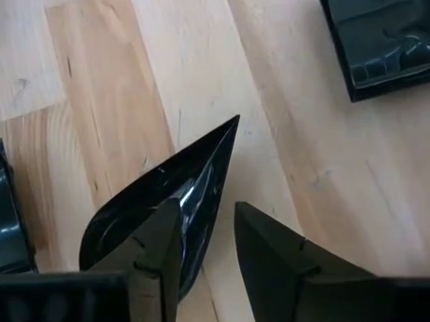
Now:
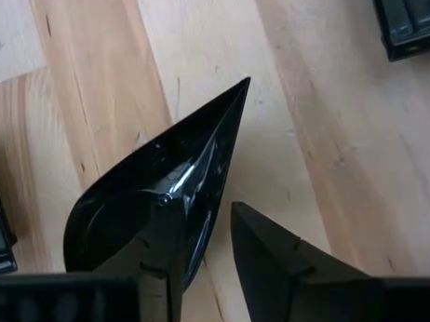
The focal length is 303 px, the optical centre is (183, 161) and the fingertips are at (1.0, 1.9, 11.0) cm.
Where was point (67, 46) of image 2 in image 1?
[84, 82]
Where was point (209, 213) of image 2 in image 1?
[206, 227]
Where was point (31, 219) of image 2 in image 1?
[49, 233]
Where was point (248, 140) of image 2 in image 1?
[239, 165]
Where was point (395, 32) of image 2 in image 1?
[356, 78]
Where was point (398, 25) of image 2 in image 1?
[359, 73]
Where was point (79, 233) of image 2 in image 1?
[93, 245]
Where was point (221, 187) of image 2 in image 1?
[217, 205]
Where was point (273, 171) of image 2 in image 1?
[260, 191]
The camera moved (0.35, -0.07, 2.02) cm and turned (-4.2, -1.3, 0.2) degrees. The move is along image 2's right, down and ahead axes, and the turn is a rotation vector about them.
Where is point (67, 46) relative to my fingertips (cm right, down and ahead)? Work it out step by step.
Same point in image 1: (84, 82)
Lens distortion: small
Without the rotation = (84, 82) rotated by (4.2, 1.3, -0.2) degrees = (89, 59)
Parallax in x = 89 − 67 = 22 px
Pixels from centre = 89 − 183 = -94 px
Depth = (focal length × move right − pixels from centre × move ahead) / parallax = (303 × 0.35 − (-94) × 2.02) / 22 = (106.05 − (-189.88)) / 22 = 295.93 / 22 = 13.5 cm
Right of the camera = (x − centre x) × depth / focal length = (67 − 183) × 13.5 / 303 = -5.2 cm
Down from the camera = (y − centre y) × depth / focal length = (46 − 161) × 13.5 / 303 = -5.1 cm
Offset = (right, down, depth) − fingertips = (-5.2, -5.1, 13.5) − (1.0, 1.9, 11.0) = (-6.2, -7.0, 2.5) cm
Between the fingers? no
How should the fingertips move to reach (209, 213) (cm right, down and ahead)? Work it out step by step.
Same point in image 1: (206, 227)
Lens distortion: small
Without the rotation = (206, 227) rotated by (4.2, 1.3, -0.2) degrees = (213, 204)
Parallax in y = 204 − 213 = -9 px, too small to triangulate
Estimated depth ≈ 10.8 cm
Right of the camera = (x − centre x) × depth / focal length = (209 − 183) × 10.8 / 303 = 0.9 cm
Down from the camera = (y − centre y) × depth / focal length = (213 − 161) × 10.8 / 303 = 1.9 cm
Offset = (right, down, depth) − fingertips = (0.9, 1.9, 10.8) − (1.0, 1.9, 11.0) = (-0.1, 0.0, -0.2) cm
Between the fingers? yes
